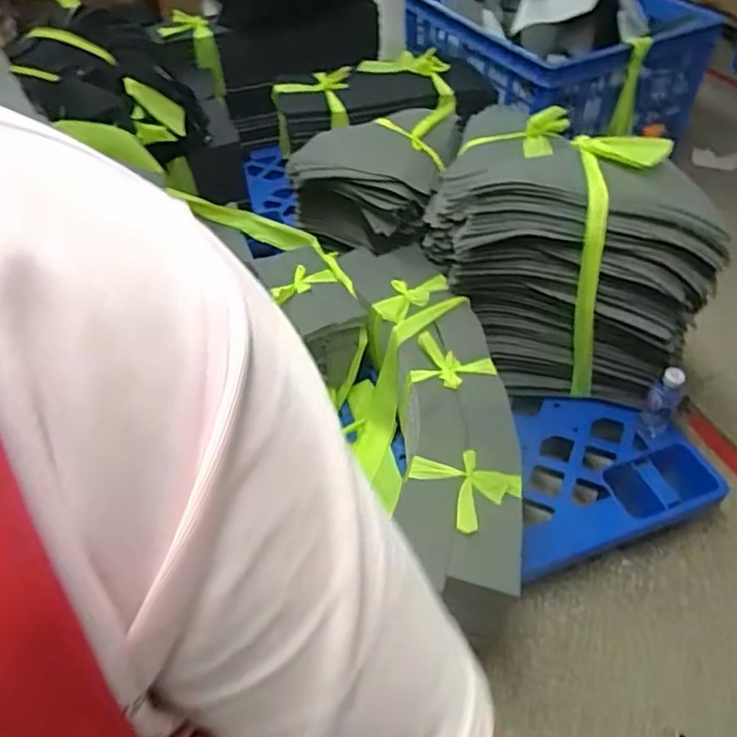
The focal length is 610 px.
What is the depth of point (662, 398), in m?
1.12
